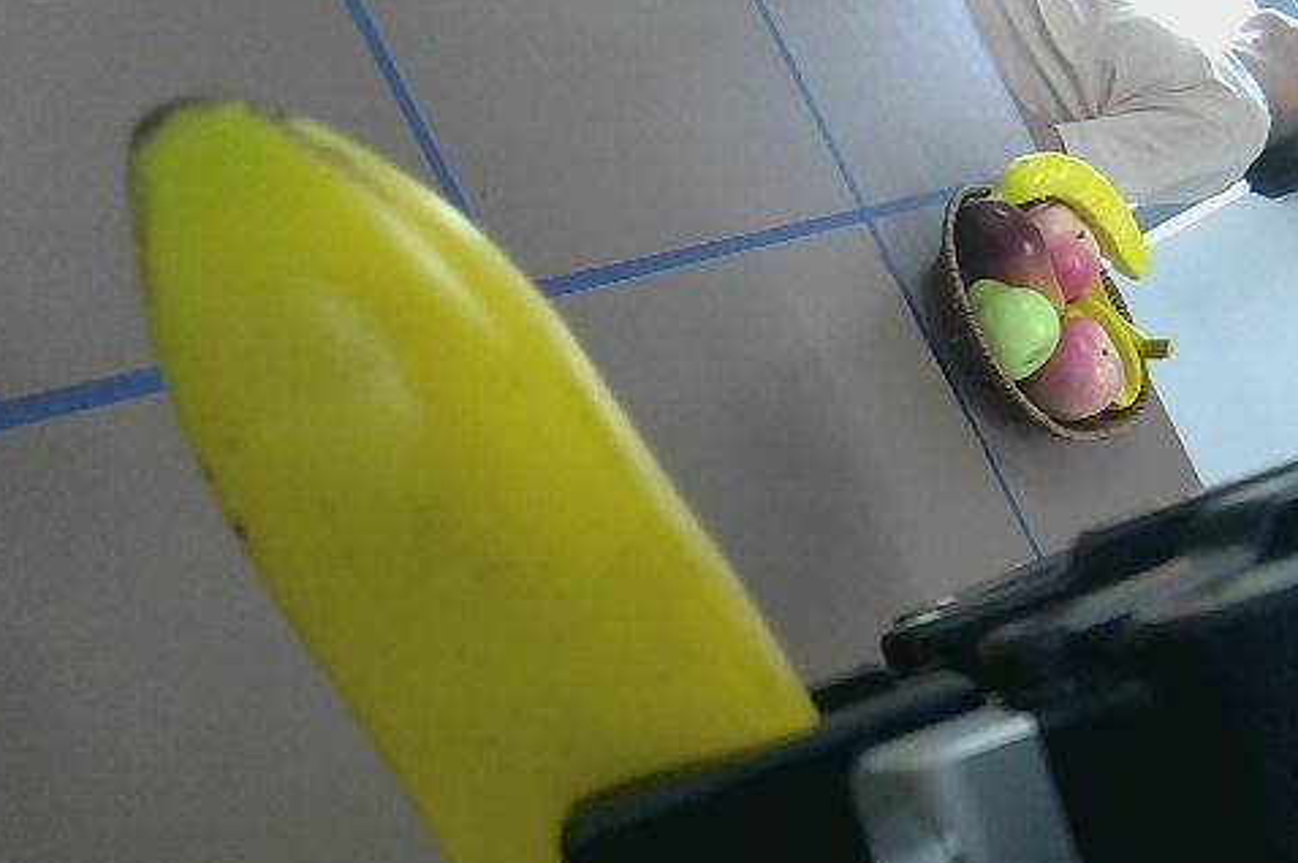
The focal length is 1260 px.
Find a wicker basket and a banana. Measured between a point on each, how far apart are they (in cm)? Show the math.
Wicker basket: at (970, 351), depth ≈ 98.8 cm
Banana: at (427, 473), depth ≈ 10.3 cm
Offset across the image ≈ 23.4 cm
Depth offset = 98.8 − 10.3 = 88.5 cm
Distance = √(offset across the image² + depth offset²) = √(23.4² + 88.5²) = 91.5 cm
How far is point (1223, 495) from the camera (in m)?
0.113
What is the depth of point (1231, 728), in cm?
7.7
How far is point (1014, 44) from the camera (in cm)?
175.0
